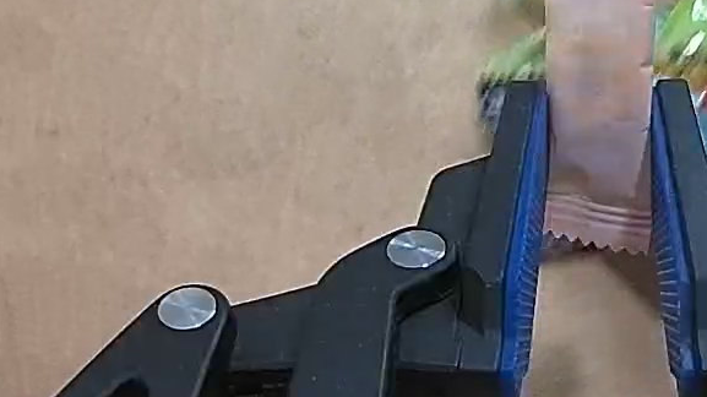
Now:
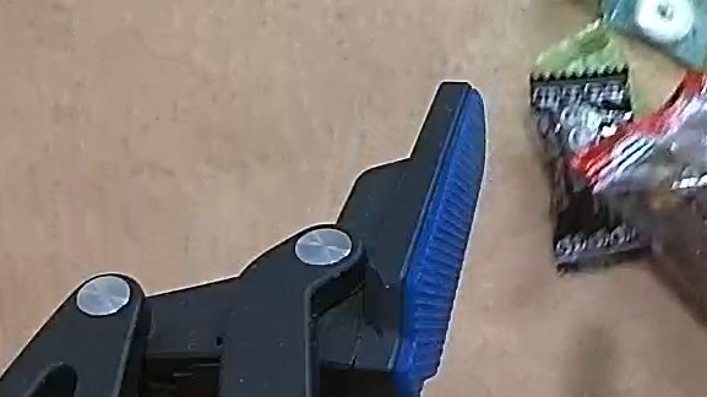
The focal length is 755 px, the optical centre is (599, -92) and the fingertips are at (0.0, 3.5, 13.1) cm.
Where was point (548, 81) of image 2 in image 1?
[495, 87]
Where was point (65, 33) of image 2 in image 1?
[46, 56]
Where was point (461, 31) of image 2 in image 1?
[416, 42]
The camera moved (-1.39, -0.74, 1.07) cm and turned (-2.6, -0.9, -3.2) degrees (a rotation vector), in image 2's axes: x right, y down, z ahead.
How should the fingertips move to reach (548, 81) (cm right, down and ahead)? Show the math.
Match in image 1: (495, 87)
Lens distortion: small
Corrected for the turn = (495, 87) rotated by (2.6, 0.9, 3.2) degrees = (499, 45)
Parallax in x = 499 - 548 = -49 px
Pixels from centre = 499 - 599 = -100 px
Depth = (focal length × move right - pixels from centre × move ahead) / parallax = (755 × (-1.39) - (-100) × 1.07) / (-49) = (-1049.45 - (-107)) / (-49) = -942.45 / (-49) = 19.2 cm
Right of the camera = (x - centre x) × depth / focal length = (548 - 599) × 19.2 / 755 = -1.3 cm
Down from the camera = (y - centre y) × depth / focal length = (81 - (-92)) × 19.2 / 755 = 4.4 cm
From the fingertips = (right, down, depth) - fingertips = (-1.3, 4.4, 19.2) - (0.0, 3.5, 13.1) = (-1.3, 0.9, 6.1) cm
Is that point where the fingertips would close? no
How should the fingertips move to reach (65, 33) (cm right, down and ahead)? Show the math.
Match in image 1: (46, 56)
Lens distortion: significant, but it mostly cancels in the depth
Corrected for the turn = (46, 56) rotated by (2.6, 0.9, 3.2) degrees = (61, -11)
Parallax in y = -11 - 33 = -44 px
Pixels from centre = -11 - (-92) = 81 px
Depth = (focal length × move down - pixels from centre × move ahead) / parallax = (755 × (-0.74) - 81 × 1.07) / (-44) = (-558.7 - 86.67) / (-44) = -645.37 / (-44) = 14.7 cm
Right of the camera ≈ -12.9 cm
Down from the camera ≈ 3.0 cm
From the fingertips = (right, down, depth) - fingertips = (-12.9, 3.0, 14.7) - (0.0, 3.5, 13.1) = (-12.9, -0.5, 1.6) cm
Is that point where the fingertips would close? no
